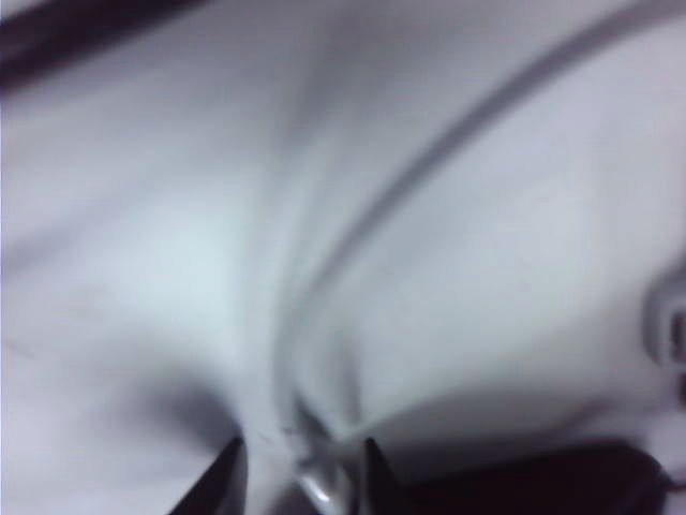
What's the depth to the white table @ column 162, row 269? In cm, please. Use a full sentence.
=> From where the picture was taken, the white table @ column 162, row 269 is about 7.9 centimetres away.
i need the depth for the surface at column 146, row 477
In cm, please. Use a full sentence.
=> The distance from the camera to the surface at column 146, row 477 is 10.2 centimetres.
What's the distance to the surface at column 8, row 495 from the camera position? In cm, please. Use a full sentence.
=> The range from the camera to the surface at column 8, row 495 is 9.5 centimetres.
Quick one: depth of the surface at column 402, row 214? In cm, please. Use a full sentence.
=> The camera sees the surface at column 402, row 214 at a depth of 8.3 centimetres.
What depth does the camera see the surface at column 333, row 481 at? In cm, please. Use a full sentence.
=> The surface at column 333, row 481 appears at a camera distance of 11.1 centimetres.
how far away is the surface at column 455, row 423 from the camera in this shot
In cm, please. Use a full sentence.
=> From the lens, the surface at column 455, row 423 is about 11.8 centimetres away.
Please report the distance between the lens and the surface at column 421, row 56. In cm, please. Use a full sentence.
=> From where the picture was taken, the surface at column 421, row 56 is about 7.2 centimetres away.
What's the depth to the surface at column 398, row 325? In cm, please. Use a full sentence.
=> Measured from the camera, the surface at column 398, row 325 is 9.7 centimetres away.
